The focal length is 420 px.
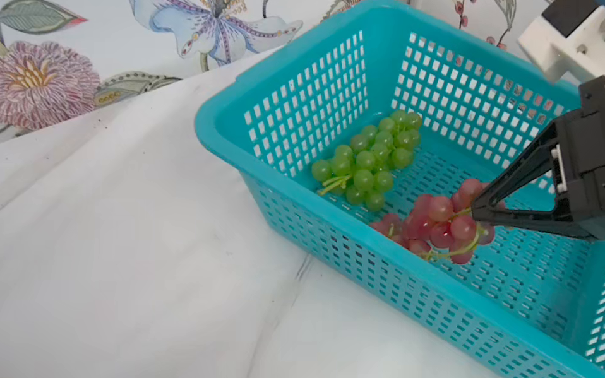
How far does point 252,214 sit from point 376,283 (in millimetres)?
135

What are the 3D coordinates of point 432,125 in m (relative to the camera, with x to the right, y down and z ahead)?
(0.141, -0.063, 0.446)

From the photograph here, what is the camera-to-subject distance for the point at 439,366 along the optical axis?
295mm

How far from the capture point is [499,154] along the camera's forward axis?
410 millimetres

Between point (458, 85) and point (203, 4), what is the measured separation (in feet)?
0.906

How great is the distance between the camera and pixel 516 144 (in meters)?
0.397

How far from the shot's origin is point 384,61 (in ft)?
1.484

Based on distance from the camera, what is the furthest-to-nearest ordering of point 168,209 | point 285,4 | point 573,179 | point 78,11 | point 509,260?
point 285,4 > point 78,11 > point 168,209 > point 509,260 > point 573,179

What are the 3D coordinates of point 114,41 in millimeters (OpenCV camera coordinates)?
(-168, -125, 466)

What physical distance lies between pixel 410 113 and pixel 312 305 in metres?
0.214

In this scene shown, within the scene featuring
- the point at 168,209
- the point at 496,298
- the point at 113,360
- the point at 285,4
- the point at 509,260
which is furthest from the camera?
the point at 285,4

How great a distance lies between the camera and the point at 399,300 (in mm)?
306

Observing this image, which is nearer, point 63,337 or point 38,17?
point 63,337

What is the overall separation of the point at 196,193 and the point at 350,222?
0.642ft

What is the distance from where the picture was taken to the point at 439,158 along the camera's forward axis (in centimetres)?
43.9

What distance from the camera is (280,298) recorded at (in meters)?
0.337

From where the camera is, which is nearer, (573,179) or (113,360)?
(573,179)

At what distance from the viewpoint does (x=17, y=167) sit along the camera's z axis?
0.425 m

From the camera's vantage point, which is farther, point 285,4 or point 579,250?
point 285,4

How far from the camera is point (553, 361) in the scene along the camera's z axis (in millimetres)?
196

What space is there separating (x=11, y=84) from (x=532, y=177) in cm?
43.3

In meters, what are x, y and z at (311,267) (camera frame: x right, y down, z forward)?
(0.009, 0.062, 0.355)

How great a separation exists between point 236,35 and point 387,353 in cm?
39.2
